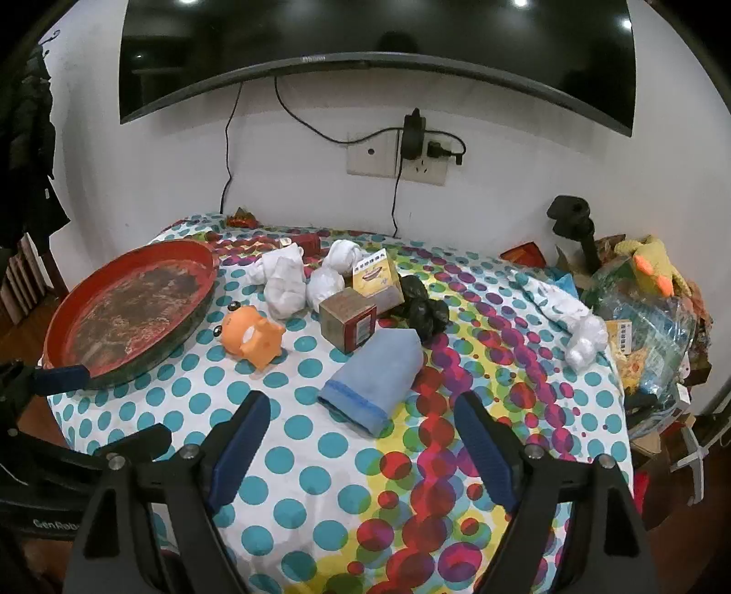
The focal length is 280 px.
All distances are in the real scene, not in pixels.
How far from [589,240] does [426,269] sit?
0.307m

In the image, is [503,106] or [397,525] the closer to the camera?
[397,525]

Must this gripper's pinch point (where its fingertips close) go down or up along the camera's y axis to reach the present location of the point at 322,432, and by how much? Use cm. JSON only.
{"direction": "down", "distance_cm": 6.3}

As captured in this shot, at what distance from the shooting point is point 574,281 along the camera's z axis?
0.400 m

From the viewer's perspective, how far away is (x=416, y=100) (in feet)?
1.148

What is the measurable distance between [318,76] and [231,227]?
360 millimetres

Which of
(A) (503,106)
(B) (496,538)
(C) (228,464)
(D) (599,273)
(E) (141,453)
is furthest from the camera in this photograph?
(D) (599,273)

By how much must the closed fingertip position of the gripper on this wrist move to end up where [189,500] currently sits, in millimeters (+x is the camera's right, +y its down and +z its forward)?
(-45, 11, -78)

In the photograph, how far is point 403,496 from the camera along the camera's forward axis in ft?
0.595

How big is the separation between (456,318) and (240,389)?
10.53 inches

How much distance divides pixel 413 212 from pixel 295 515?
1.579 feet

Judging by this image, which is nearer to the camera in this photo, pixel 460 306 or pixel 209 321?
pixel 209 321

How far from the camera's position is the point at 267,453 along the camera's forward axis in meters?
0.205

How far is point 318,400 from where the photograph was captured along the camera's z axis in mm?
248

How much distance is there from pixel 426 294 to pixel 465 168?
9.96 inches

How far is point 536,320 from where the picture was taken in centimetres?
34.9

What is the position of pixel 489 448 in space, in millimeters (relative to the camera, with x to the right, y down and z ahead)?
(43, 44, 79)

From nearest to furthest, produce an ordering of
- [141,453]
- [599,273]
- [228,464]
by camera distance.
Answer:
[228,464]
[141,453]
[599,273]

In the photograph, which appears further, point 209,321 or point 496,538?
point 209,321

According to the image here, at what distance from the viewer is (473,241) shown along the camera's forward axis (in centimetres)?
48.5

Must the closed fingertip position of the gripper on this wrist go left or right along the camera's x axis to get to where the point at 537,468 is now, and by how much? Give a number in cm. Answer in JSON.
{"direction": "right", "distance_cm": 5.1}

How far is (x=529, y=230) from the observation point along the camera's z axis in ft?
1.438

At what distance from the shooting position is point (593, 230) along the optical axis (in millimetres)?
333

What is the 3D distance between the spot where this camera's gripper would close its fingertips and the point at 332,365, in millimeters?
156

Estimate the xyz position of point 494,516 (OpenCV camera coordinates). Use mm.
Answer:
(106, 159, 161)

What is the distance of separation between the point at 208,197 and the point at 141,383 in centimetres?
47.7

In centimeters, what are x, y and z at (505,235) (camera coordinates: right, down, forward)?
(27.2, -14.9, 45.9)
